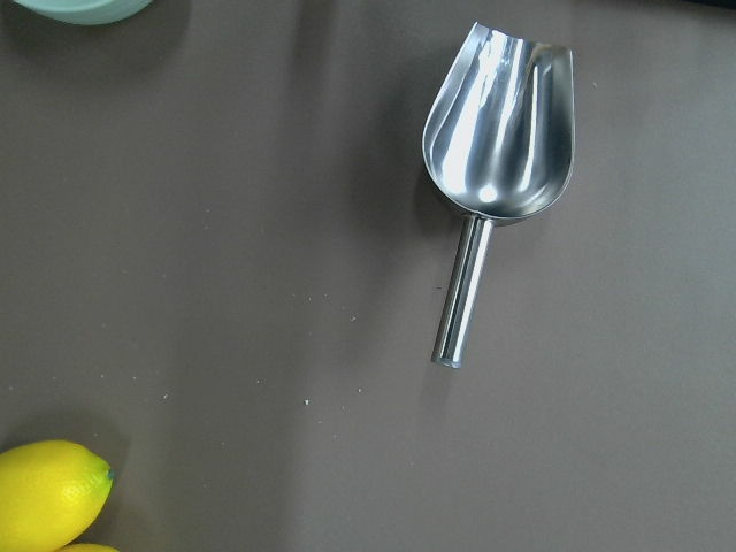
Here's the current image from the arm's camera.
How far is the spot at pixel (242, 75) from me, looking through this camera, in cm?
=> 37.8
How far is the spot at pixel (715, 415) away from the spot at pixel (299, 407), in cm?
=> 29.0
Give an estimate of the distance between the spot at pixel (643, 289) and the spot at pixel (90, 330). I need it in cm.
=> 38.6
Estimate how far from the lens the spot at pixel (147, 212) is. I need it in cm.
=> 37.1
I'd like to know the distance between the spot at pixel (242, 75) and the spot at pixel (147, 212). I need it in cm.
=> 11.8
